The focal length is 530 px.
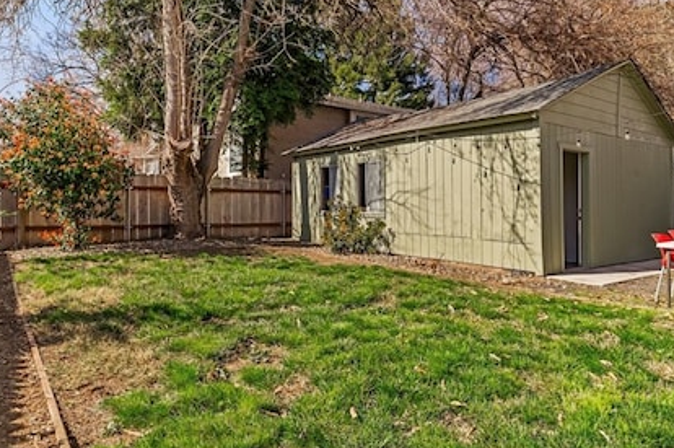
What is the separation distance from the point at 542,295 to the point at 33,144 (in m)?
8.75

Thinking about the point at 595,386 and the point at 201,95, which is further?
the point at 201,95

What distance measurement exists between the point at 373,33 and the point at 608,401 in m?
10.1

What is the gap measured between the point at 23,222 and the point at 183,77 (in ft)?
15.7

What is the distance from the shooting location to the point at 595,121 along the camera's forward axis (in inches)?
388

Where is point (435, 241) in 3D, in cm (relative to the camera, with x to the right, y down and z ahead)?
(190, 34, 1043)

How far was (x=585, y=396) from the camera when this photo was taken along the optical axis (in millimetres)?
3528

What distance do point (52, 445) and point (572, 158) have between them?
1063 cm

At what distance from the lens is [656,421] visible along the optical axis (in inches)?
126

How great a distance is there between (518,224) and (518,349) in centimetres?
491

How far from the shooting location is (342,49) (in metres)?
14.1

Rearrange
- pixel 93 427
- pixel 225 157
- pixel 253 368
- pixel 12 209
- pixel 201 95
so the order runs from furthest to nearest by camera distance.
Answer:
pixel 225 157, pixel 201 95, pixel 12 209, pixel 253 368, pixel 93 427

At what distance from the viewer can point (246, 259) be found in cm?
920

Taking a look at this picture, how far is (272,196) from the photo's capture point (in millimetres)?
15521

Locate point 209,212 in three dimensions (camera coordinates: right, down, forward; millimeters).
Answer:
(-3440, -312, 14101)

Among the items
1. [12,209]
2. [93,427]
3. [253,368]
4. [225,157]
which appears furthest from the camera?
[225,157]

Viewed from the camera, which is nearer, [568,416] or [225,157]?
[568,416]

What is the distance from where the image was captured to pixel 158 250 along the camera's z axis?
33.6 feet

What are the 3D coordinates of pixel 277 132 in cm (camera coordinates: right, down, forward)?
(-199, -302, 1743)

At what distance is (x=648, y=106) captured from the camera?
11.3 metres

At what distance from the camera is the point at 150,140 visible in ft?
55.2

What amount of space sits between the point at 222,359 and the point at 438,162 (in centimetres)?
708

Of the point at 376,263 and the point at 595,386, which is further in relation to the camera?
the point at 376,263
